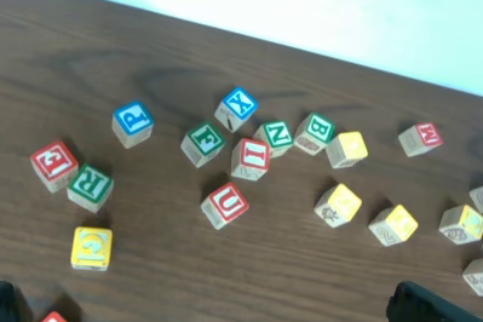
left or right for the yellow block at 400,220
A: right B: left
A

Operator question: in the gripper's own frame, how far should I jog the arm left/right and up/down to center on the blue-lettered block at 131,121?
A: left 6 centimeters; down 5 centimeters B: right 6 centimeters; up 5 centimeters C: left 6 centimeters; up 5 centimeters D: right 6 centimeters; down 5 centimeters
A

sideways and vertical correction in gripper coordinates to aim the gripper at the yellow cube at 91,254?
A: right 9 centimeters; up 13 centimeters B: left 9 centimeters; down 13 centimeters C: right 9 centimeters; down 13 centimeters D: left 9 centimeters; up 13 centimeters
B

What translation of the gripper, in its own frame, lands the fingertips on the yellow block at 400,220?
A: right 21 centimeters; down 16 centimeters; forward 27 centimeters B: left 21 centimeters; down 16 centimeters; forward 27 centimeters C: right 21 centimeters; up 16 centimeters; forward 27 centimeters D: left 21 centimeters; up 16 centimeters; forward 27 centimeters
A

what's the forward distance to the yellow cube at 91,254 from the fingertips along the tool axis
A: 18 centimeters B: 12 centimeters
A

